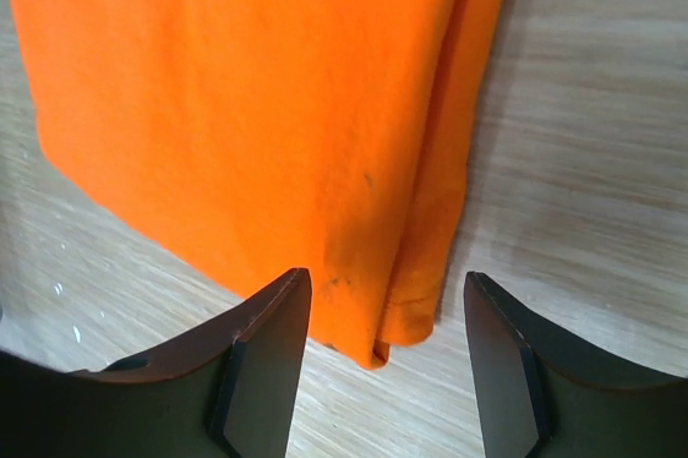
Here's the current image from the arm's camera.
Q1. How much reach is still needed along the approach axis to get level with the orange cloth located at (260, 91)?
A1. 2.5 inches

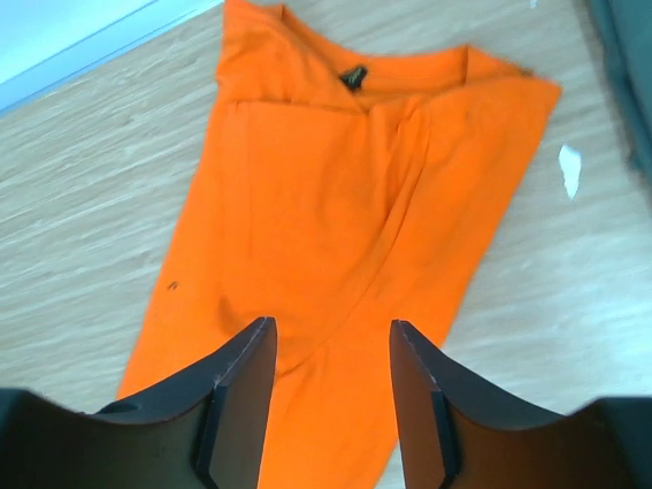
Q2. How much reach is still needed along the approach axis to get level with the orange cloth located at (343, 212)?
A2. 5.5 inches

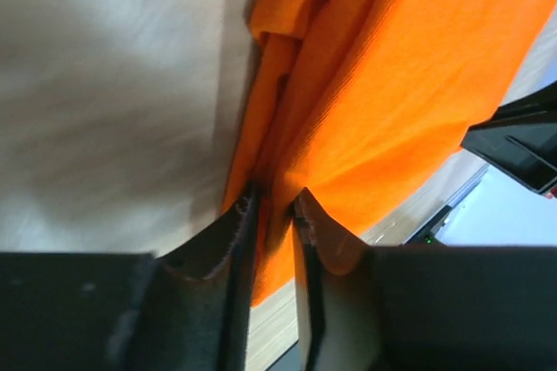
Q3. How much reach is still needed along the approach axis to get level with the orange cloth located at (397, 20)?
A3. 1.1 inches

